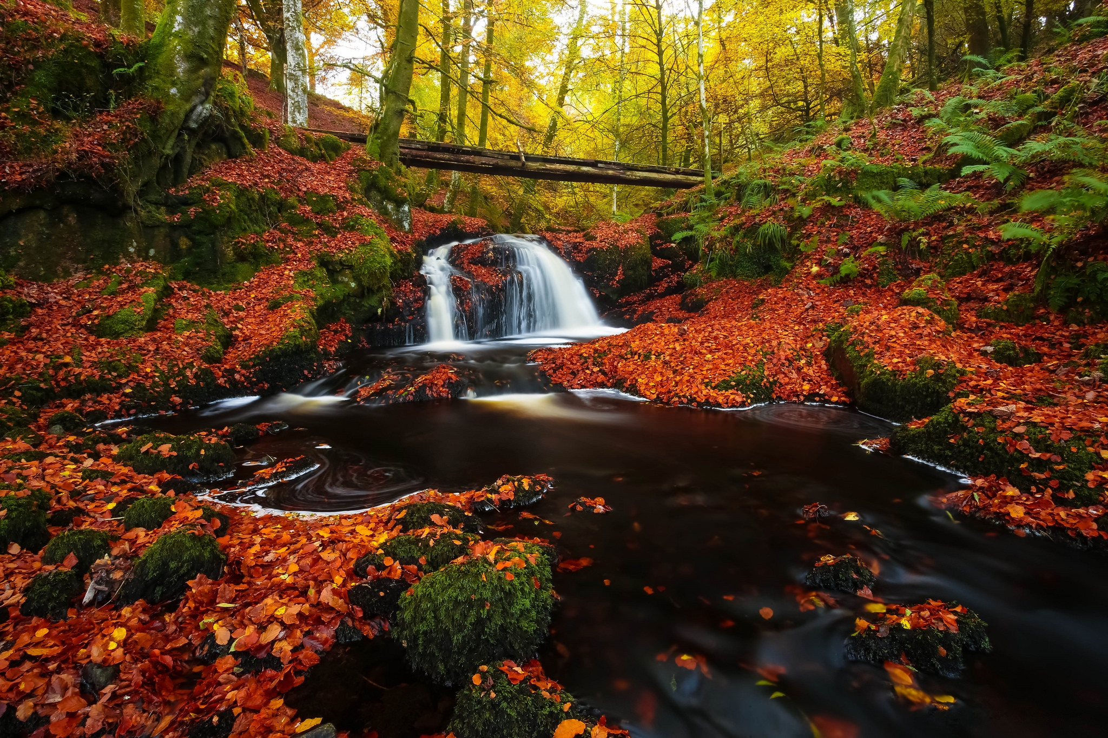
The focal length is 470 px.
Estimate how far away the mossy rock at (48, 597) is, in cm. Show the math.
Opposite edges: (24, 590), (83, 590)
Actual size ~ 34.1 cm
Apparent size = 83 - 24 = 59 px
Depth = focal length * actual size / apparent size = 470 * 34.1 / 59 = 271.6 cm
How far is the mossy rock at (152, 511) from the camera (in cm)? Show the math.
Opposite edges: (124, 513), (173, 513)
Actual size ~ 37.4 cm
Apparent size = 173 - 124 = 49 px
Depth = focal length * actual size / apparent size = 470 * 37.4 / 49 = 358.7 cm
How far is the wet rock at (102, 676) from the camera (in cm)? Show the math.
Opposite edges: (80, 675), (119, 675)
Actual size ~ 19.0 cm
Apparent size = 119 - 80 = 39 px
Depth = focal length * actual size / apparent size = 470 * 19.0 / 39 = 229.0 cm
